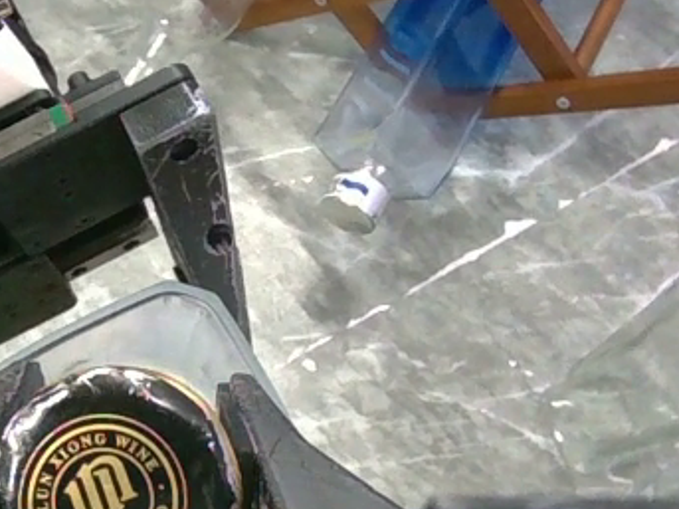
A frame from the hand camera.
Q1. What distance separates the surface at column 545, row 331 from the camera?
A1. 558 millimeters

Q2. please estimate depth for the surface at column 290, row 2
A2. 555 millimeters

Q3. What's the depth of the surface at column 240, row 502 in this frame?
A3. 105 millimeters

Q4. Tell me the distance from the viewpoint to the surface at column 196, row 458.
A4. 102 millimeters

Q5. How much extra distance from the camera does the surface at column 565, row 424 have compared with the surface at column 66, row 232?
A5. 302 millimeters

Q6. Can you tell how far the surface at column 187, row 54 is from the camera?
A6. 614 millimeters

